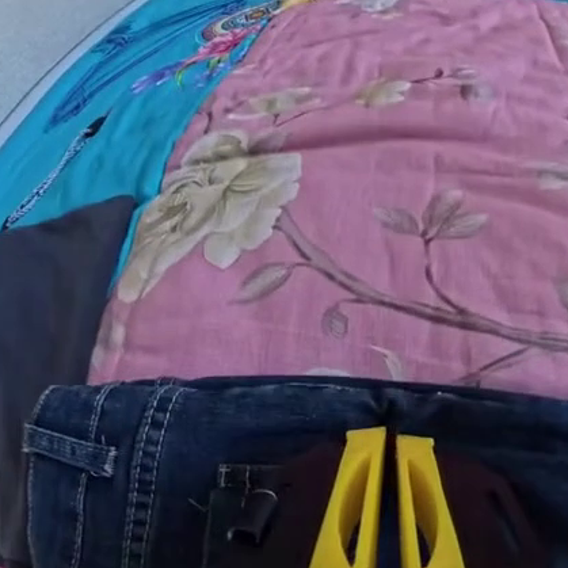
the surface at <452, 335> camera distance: 7 inches
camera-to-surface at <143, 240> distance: 12 inches
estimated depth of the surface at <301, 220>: 10 inches
